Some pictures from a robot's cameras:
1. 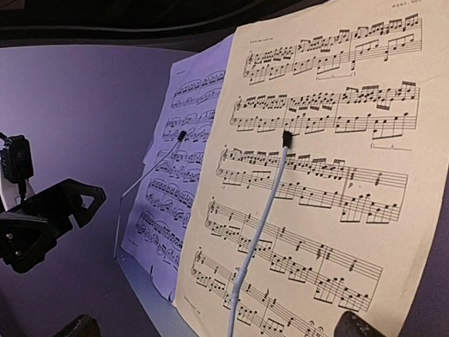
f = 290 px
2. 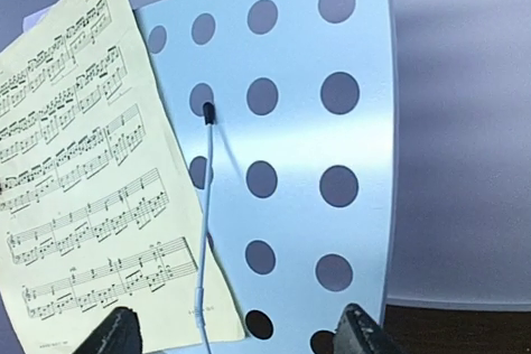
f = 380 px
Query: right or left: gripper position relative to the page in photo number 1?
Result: Left.
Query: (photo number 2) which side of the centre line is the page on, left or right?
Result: Left.
